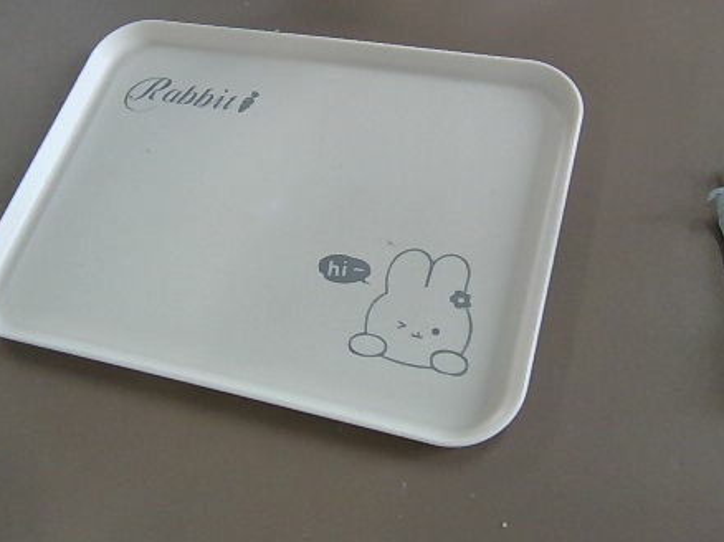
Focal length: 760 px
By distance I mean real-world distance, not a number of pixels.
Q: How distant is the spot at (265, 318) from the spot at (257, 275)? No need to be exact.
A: 26 mm
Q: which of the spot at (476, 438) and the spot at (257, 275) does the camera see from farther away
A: The spot at (257, 275)
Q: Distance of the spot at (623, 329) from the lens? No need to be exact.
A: 365 mm
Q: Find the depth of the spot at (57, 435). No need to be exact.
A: 390 mm
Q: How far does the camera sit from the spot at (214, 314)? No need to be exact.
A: 404 mm
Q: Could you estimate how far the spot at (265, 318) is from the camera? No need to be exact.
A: 398 mm
